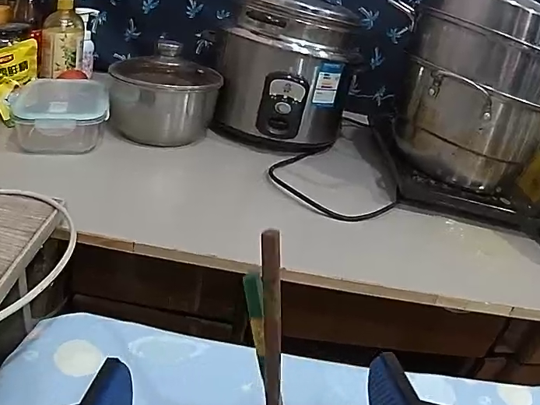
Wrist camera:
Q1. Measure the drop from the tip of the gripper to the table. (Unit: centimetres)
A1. 23.7

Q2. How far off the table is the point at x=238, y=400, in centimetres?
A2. 0.0

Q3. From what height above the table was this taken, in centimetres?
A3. 33.4

